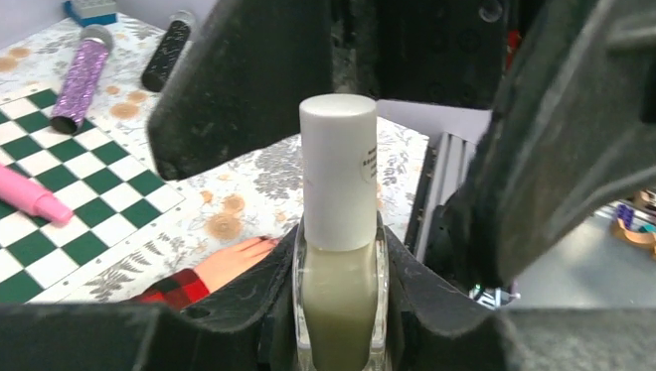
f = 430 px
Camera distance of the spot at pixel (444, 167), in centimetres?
75.4 cm
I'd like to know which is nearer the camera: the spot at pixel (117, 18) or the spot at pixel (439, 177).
the spot at pixel (439, 177)
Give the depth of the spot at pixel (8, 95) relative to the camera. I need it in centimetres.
63.7 cm
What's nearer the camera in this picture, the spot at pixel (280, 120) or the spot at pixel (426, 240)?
the spot at pixel (280, 120)
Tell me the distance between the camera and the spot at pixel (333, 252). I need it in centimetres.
9.4 cm
